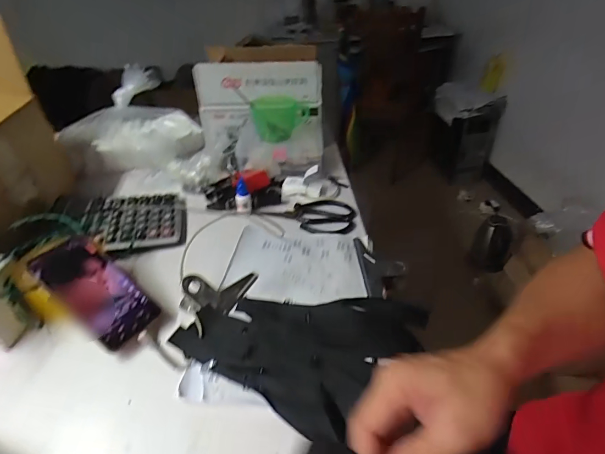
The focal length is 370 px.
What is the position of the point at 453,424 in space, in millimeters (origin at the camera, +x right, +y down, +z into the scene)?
(100, 129, 237)

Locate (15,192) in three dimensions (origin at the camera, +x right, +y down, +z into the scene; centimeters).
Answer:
(-44.7, -5.5, 60.6)

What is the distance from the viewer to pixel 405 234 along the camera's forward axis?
213.8 centimetres

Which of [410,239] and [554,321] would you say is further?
[410,239]

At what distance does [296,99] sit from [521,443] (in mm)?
719

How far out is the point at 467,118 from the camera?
80.14 inches

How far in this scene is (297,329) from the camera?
44.3cm

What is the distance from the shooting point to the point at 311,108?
848 millimetres

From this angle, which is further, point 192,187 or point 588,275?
point 192,187

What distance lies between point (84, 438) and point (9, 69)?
61.3 centimetres

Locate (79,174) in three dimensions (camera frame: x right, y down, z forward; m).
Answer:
(-0.454, -0.108, 0.785)

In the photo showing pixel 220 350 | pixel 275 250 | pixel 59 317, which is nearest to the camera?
pixel 220 350

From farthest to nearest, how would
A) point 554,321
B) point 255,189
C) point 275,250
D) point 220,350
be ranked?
point 255,189 → point 275,250 → point 220,350 → point 554,321

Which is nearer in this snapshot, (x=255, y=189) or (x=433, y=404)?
(x=433, y=404)

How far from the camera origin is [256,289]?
522 mm

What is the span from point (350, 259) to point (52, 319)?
0.406m

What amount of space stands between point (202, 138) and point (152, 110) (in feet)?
0.395

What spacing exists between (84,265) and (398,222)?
1910 millimetres

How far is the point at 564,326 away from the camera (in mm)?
315

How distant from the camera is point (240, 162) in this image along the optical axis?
2.659 feet

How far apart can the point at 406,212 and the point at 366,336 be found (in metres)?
1.855

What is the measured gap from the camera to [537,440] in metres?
0.374

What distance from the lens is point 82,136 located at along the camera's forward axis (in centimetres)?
92.7
